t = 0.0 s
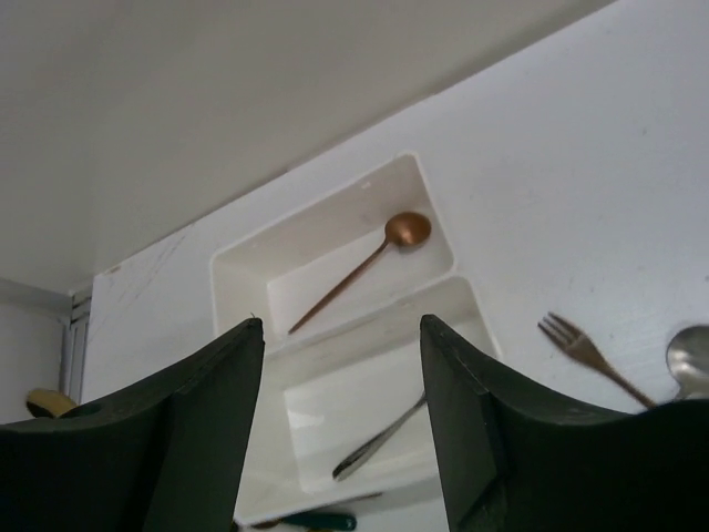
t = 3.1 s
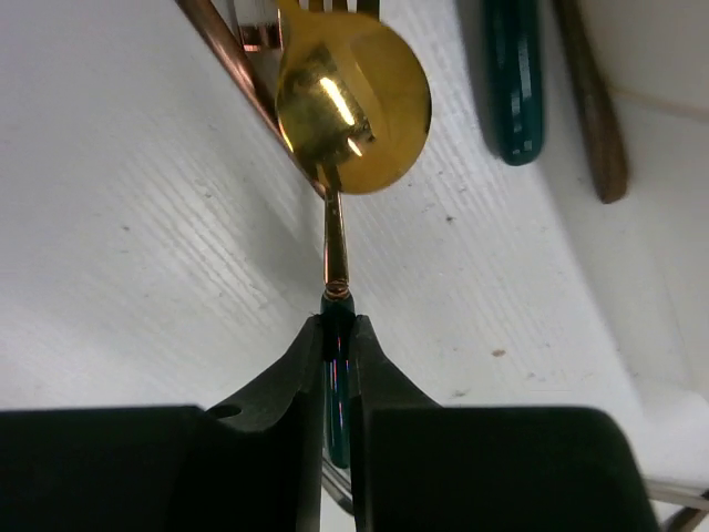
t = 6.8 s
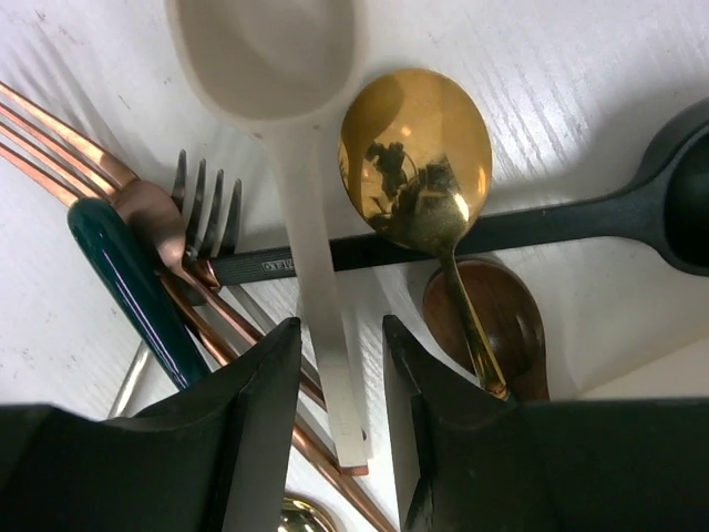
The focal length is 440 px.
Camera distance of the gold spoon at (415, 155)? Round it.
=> approx. 11 cm
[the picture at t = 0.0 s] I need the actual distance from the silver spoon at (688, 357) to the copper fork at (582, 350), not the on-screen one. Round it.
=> approx. 7 cm
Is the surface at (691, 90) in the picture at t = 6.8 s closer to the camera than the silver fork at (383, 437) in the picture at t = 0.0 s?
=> yes
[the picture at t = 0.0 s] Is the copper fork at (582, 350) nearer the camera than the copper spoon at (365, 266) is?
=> yes
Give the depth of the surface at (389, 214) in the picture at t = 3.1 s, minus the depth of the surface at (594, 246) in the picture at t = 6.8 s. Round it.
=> 2 cm
